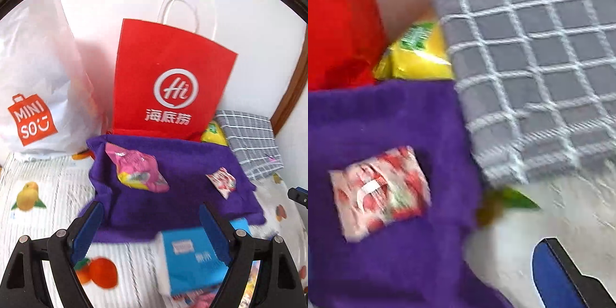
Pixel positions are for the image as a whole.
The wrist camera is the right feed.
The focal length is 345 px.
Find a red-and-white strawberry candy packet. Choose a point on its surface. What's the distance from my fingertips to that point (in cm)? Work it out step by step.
Where the fingertips would meet: pixel (423, 245), depth ≈ 12.9 cm
Red-and-white strawberry candy packet: pixel (379, 192), depth ≈ 26.4 cm
Ahead = object depth − fingertip depth = 26.4 − 12.9 = 13.5 cm
Right of the fingertips ≈ -3.3 cm
Down from the fingertips ≈ -0.4 cm
Total distance = √(ahead² + right² + down²) = √(13.5² + (-3.3)² + (-0.4)²) = 13.9 cm
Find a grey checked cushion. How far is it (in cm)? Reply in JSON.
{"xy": [588, 54], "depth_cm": 28.7}
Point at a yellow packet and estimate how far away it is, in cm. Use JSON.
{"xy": [415, 54], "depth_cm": 32.9}
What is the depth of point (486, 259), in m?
0.234
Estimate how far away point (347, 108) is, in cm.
33.5
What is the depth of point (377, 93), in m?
0.325
